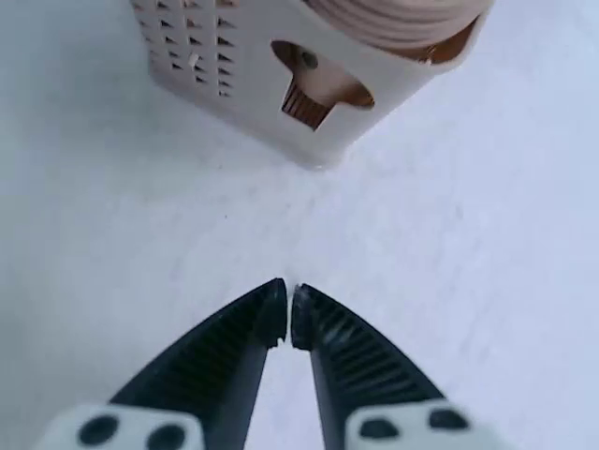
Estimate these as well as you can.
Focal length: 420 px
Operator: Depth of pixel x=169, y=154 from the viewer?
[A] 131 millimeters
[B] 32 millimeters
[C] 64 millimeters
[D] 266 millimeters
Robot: [D] 266 millimeters
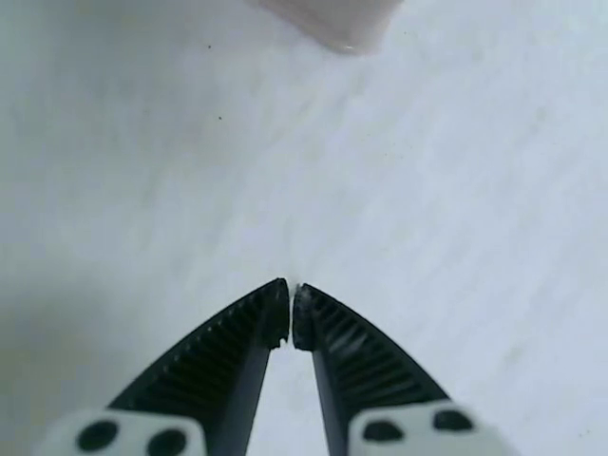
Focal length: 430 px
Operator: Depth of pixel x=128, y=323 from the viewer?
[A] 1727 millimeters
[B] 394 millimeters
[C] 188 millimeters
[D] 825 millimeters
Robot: [C] 188 millimeters
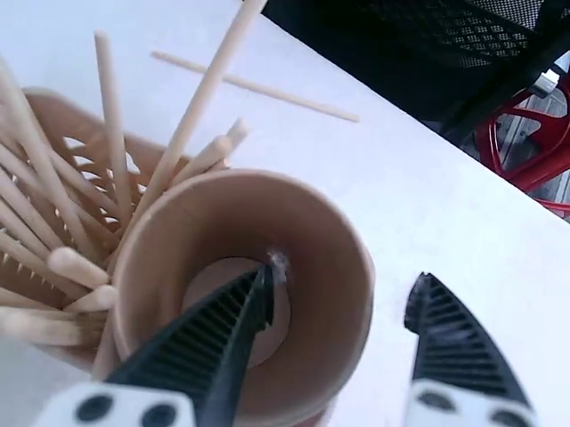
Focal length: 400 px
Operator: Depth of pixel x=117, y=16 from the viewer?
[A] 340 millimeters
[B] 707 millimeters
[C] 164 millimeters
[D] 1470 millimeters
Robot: [A] 340 millimeters
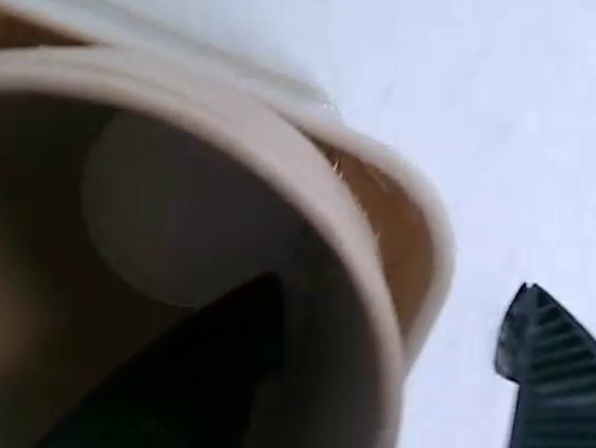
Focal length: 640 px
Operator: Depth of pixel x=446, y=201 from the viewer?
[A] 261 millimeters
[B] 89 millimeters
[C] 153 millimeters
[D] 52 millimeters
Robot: [A] 261 millimeters
